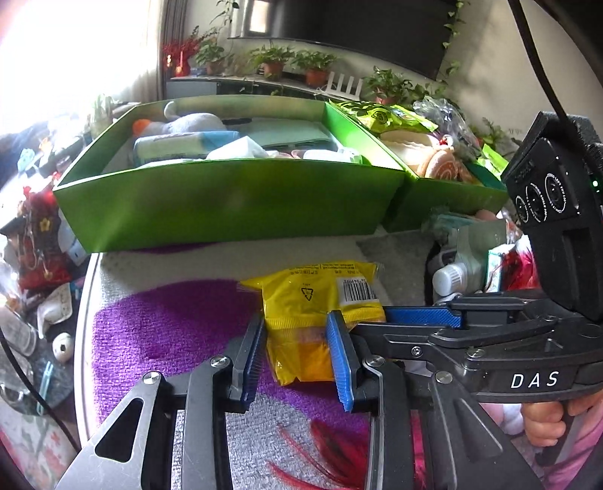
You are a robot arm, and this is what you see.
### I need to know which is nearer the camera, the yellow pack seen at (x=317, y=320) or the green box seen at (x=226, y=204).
the yellow pack

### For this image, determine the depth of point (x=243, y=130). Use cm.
about 24.2 cm

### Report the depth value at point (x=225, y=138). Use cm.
about 18.8 cm

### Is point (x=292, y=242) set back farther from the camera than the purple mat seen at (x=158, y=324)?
yep

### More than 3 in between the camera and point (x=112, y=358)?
yep

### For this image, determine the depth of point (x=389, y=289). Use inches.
about 6.8 in

